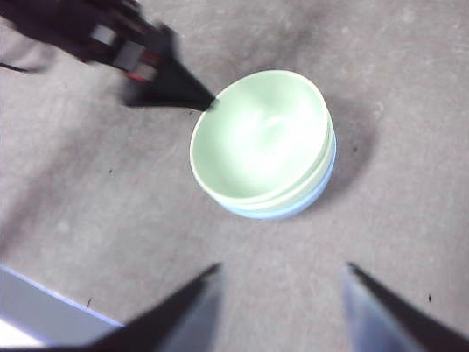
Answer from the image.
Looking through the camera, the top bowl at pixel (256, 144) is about 42 centimeters away.
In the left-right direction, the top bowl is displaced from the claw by 3 centimeters to the left.
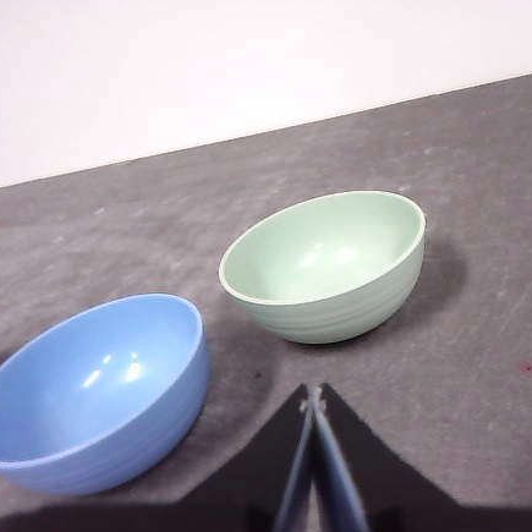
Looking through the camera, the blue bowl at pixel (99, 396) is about 35 centimeters away.
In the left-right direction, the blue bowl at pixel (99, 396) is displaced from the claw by 14 centimeters to the left.
